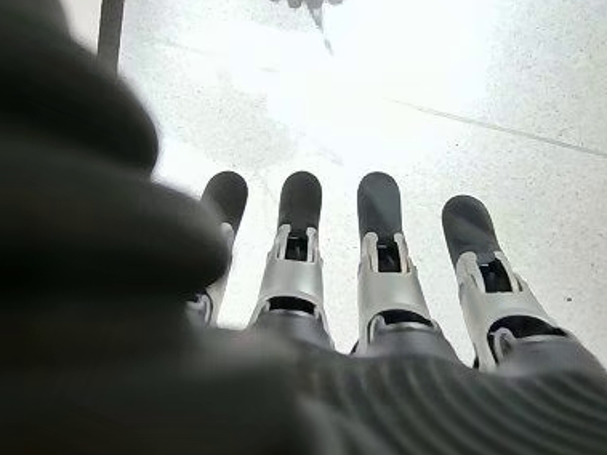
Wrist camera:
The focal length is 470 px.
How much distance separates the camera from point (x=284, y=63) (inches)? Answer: 22in.
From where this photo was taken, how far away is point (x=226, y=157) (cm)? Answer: 60cm.
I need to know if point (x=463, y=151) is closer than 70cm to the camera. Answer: Yes.
